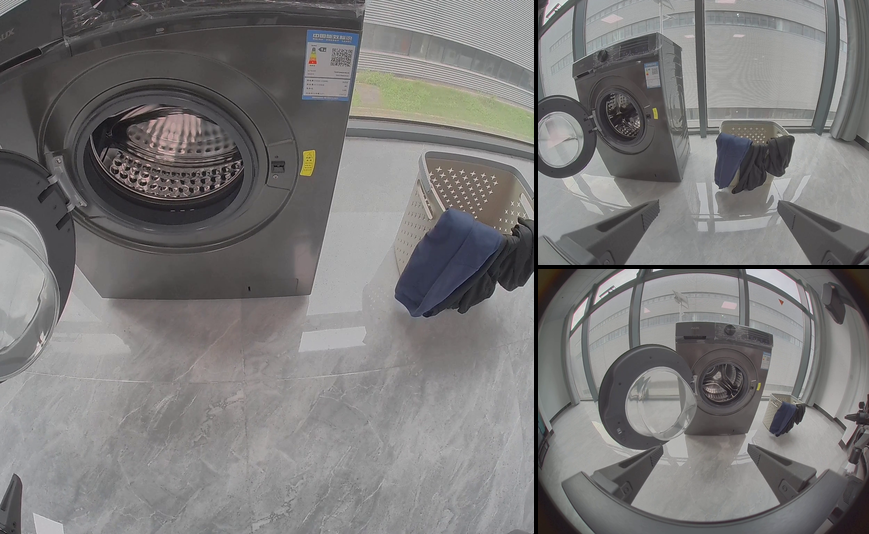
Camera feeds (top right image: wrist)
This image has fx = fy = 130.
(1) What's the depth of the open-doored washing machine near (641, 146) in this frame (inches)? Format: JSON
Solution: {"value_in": 27.2}
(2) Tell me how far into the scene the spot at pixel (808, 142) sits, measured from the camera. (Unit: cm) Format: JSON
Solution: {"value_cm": 113.5}
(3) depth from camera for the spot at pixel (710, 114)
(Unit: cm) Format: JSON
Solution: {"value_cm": 141.3}
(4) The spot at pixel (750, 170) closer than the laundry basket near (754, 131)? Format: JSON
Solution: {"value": true}
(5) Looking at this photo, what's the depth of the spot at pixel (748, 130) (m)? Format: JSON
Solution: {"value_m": 0.820}
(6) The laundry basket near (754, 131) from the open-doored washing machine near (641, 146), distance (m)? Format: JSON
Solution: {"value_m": 0.711}
